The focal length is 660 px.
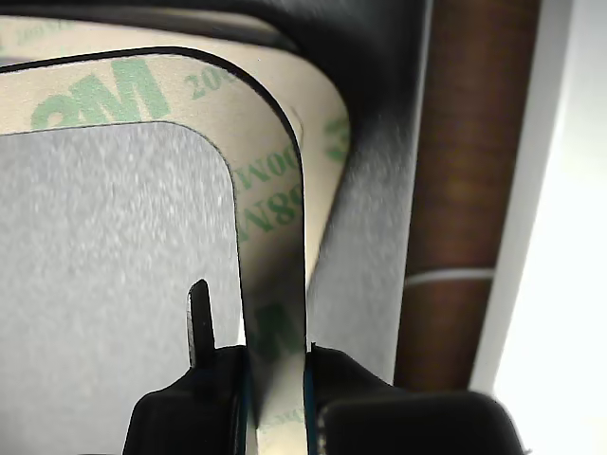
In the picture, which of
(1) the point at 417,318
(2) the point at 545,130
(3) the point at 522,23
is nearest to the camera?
(2) the point at 545,130

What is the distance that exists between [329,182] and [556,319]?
0.449ft

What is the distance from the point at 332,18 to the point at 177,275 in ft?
0.273

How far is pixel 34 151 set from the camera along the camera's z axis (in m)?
0.157

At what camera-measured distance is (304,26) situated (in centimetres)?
14.2

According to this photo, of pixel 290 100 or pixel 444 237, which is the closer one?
pixel 290 100

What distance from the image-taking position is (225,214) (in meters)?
0.170

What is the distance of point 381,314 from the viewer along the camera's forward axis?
190 millimetres

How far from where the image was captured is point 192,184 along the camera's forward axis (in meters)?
0.165

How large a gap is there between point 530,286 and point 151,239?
0.138 m

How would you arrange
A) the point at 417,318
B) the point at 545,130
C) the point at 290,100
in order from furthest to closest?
the point at 417,318
the point at 545,130
the point at 290,100

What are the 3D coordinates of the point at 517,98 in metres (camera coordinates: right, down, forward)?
(0.141, -0.101, 0.425)

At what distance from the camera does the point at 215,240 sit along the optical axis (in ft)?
0.571

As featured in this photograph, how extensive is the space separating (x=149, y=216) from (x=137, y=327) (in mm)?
40

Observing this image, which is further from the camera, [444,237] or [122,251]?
[444,237]

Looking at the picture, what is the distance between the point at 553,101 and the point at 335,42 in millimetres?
91

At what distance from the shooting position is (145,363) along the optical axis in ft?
0.653

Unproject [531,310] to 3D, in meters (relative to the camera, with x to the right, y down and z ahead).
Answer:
(0.083, 0.026, 0.237)

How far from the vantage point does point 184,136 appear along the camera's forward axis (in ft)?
0.516

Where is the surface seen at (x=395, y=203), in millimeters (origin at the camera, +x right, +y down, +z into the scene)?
(21, -10, 170)

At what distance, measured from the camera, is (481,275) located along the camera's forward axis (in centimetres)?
50.3

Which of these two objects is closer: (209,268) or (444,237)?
(209,268)
